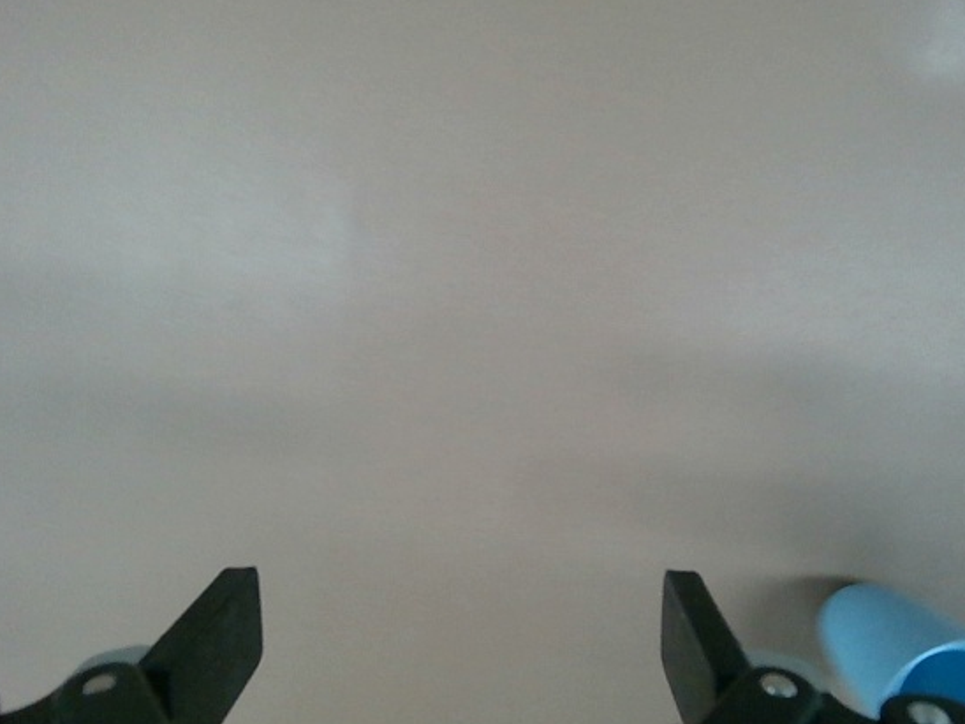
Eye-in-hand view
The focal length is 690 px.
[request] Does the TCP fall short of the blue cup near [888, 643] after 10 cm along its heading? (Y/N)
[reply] Y
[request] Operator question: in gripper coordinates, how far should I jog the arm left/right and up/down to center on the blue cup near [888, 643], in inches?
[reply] 8.8 to the right, 4.7 down
